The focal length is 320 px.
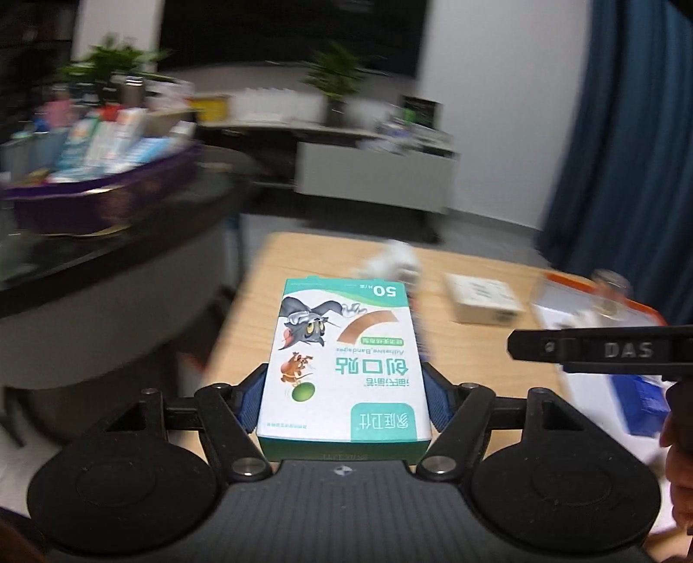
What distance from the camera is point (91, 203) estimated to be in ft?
0.846

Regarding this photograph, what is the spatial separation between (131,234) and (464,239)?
157.3 cm

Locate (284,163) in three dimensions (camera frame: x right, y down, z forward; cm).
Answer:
(-27.6, -60.2, 136.3)

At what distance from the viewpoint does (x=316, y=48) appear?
124.0 centimetres

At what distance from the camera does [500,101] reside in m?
1.363

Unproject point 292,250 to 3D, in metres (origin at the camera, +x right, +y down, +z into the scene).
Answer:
(-0.069, -0.061, 0.421)

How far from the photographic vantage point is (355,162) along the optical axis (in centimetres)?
119.1

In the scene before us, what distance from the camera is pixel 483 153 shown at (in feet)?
5.105

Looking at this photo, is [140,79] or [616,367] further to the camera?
[140,79]

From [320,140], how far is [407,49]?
69.2 centimetres

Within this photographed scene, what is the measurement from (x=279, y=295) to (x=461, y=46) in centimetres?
169.6

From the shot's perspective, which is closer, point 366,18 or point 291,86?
point 366,18

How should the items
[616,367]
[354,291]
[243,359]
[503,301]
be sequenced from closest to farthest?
[616,367], [354,291], [243,359], [503,301]

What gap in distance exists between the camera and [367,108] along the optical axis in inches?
57.92

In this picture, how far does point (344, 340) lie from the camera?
0.479 ft

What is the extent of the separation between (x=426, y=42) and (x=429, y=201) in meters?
0.896

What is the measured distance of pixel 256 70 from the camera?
52.53 inches
